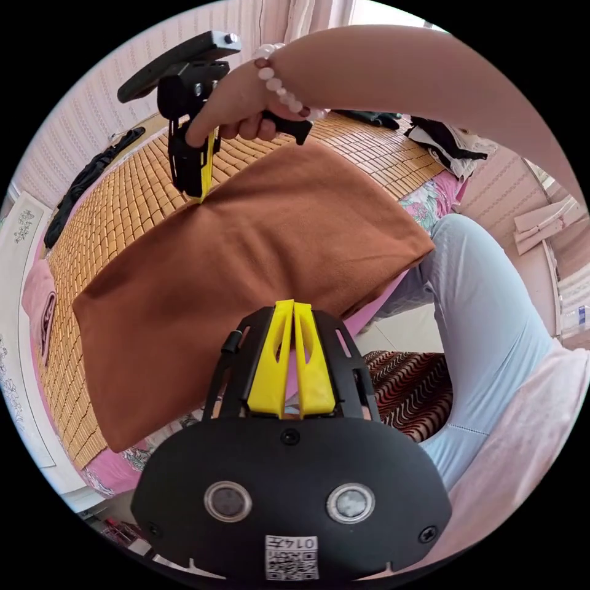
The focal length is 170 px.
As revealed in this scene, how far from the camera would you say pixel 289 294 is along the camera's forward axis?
0.182 meters

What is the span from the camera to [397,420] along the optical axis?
0.776 ft

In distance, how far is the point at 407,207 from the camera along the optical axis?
27.1 centimetres

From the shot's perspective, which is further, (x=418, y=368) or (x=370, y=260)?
(x=418, y=368)

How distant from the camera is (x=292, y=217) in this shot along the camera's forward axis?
0.202 m

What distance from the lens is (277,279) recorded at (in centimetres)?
18.5

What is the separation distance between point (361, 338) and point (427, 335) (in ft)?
1.357

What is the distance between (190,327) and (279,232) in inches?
5.94

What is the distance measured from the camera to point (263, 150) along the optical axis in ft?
0.962

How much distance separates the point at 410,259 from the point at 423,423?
25.3 centimetres

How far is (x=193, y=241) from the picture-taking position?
0.193 metres

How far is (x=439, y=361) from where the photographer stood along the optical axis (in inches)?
11.11

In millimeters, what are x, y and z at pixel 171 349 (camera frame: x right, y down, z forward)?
(-144, 55, 163)

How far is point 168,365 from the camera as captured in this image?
0.520 ft

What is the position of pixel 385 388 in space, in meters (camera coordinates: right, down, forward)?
(0.211, 0.210, 0.354)

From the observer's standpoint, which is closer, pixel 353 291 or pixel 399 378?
pixel 353 291

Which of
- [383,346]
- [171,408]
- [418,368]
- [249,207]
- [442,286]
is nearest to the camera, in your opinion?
[171,408]

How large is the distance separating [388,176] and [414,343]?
0.773m

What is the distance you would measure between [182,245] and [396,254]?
0.893 feet

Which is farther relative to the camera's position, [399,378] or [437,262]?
[399,378]

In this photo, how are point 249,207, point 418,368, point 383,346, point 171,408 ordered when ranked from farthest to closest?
point 383,346, point 418,368, point 249,207, point 171,408

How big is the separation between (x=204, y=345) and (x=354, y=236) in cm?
21.3

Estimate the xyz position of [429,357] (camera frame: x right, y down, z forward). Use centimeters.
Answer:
(31.2, 13.3, 32.6)
